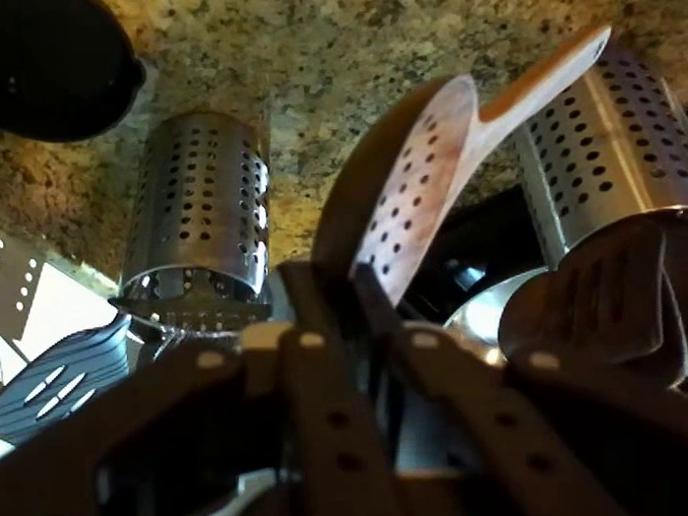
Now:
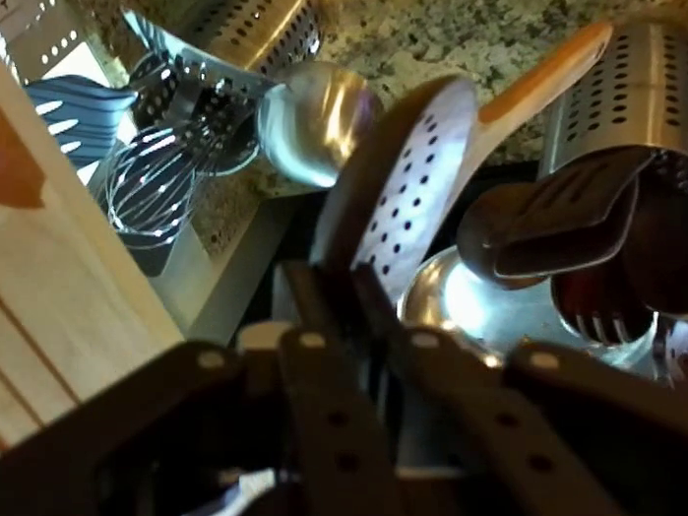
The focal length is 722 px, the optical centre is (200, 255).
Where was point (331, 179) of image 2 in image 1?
hidden
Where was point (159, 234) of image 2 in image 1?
hidden
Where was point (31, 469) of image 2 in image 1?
on the gripper
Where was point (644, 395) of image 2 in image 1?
on the gripper
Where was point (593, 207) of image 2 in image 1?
[642, 324]
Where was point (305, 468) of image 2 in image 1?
on the gripper
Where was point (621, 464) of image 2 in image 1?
on the gripper
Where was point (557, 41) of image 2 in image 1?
[493, 89]
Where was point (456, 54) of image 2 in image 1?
hidden
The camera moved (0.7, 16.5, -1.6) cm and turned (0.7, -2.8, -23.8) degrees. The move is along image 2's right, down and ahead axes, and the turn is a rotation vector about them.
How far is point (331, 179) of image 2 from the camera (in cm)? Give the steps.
In image 1: hidden, so can't triangulate
Depth by eye ≈ 51.5 cm
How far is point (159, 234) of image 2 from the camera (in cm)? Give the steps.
In image 1: hidden, so can't triangulate
Depth by eye ≈ 61.8 cm
